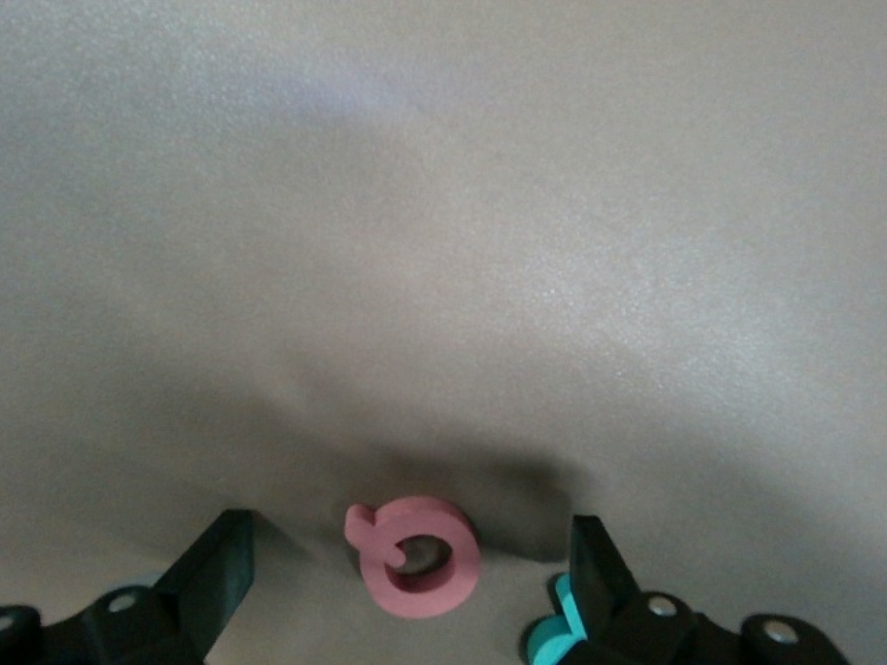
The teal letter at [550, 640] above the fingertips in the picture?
No.
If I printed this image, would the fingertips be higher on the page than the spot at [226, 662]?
Yes.
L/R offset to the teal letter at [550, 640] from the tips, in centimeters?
3.9 centimeters to the right.
